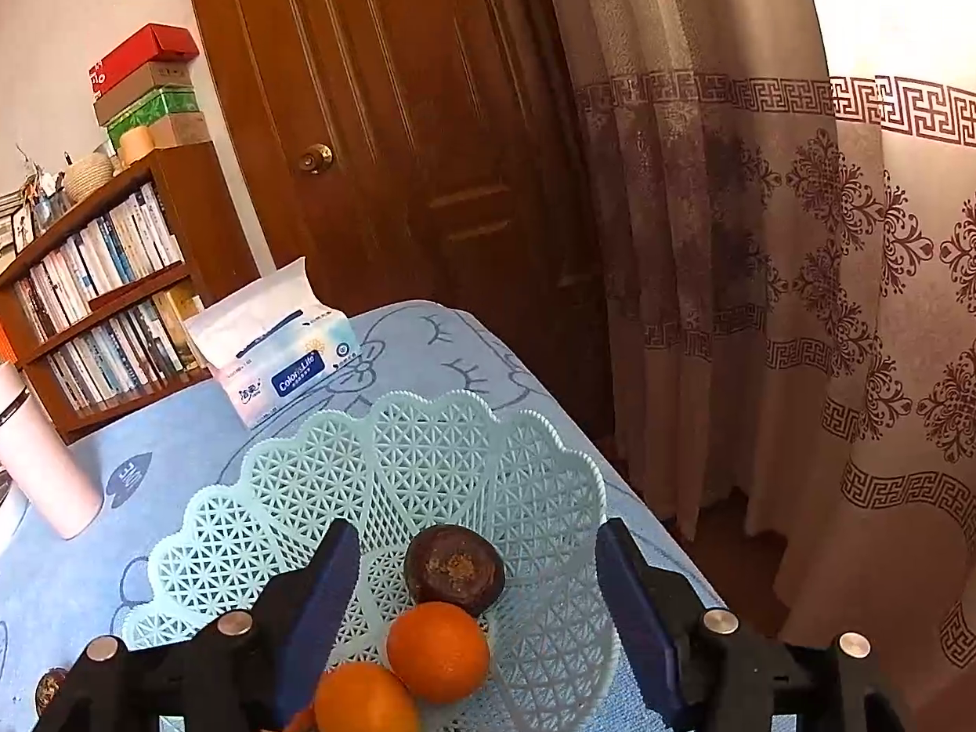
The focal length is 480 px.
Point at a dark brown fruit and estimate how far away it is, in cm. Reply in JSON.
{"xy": [453, 568], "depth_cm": 18.8}
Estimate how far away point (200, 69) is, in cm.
81.9
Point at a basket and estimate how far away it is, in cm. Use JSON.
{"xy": [541, 638], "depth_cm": 16.5}
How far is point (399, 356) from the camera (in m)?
0.405
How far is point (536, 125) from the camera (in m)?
0.934
